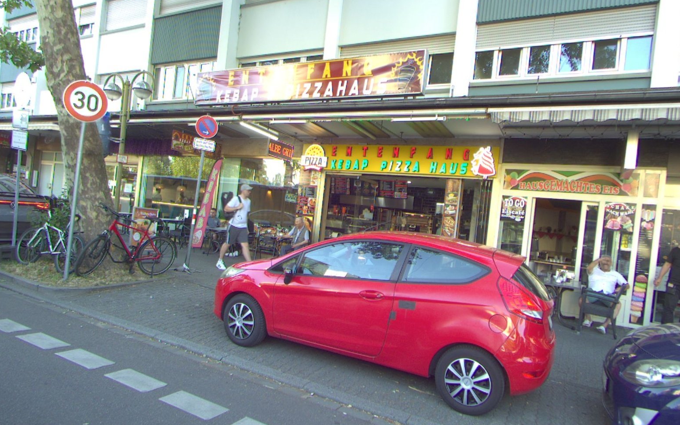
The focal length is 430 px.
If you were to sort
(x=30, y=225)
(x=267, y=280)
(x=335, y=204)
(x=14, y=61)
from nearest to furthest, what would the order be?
1. (x=267, y=280)
2. (x=14, y=61)
3. (x=30, y=225)
4. (x=335, y=204)

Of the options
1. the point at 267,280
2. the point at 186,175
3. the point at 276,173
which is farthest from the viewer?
the point at 186,175

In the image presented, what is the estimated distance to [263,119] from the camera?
9715mm

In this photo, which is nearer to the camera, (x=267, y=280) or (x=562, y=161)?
(x=267, y=280)

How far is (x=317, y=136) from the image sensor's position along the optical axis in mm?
11214

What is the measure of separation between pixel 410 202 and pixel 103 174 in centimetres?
1043

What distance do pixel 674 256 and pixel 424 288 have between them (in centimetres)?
616

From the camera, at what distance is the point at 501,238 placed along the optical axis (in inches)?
361

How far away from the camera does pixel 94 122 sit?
6534 mm

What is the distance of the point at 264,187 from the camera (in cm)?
1255

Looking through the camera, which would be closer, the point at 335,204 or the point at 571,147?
the point at 571,147

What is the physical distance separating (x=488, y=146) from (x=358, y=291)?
6355 mm

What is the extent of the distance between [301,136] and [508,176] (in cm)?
535

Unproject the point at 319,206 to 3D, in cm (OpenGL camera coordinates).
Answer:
(-54, 14, -1132)

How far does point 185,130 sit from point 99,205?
5.13m

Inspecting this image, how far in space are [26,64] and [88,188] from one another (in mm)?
2265

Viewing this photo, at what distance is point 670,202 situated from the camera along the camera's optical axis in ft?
27.5

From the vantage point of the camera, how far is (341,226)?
1481cm

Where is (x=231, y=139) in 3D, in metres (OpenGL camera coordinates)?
(-3.26, 2.11, -12.99)

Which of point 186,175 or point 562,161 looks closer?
point 562,161

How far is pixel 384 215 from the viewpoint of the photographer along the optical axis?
650 inches

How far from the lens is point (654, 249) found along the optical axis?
7.86m

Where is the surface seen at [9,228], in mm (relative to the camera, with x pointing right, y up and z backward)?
(-6369, -297, -8194)
